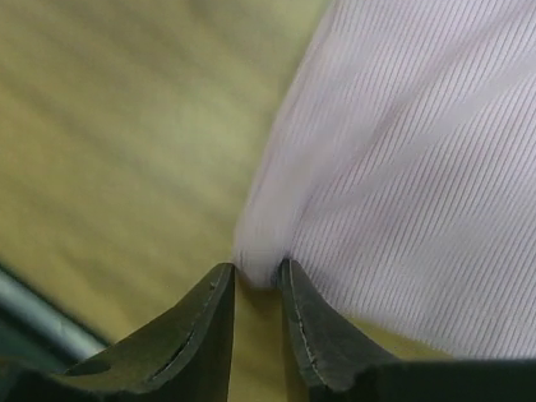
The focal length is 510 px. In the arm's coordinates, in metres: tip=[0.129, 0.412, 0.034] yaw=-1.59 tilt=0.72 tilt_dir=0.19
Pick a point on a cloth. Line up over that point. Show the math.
Cloth: pixel (469, 179)
Spot straight below the gripper: (260, 269)
Offset right in the image ≈ 0.058 m
Offset up in the image ≈ 0.028 m
Image right, in the arm's axes = (cos(yaw), sin(yaw)) = (cos(-1.59), sin(-1.59)) = (-0.019, -1.000)
Image up, in the arm's axes = (-sin(yaw), cos(yaw)) = (1.000, -0.019)
Move = offset right * image right + offset up * image up = 0.058 * (-0.019, -1.000) + 0.028 * (1.000, -0.019) = (0.027, -0.059) m
Goal = tip + move = (0.129, 0.412) + (0.027, -0.059) = (0.156, 0.353) m
Length of the move = sqrt(0.027^2 + (-0.059)^2) = 0.065 m
Lined up already (within 0.02 m)? 0.065 >= 0.02, so no
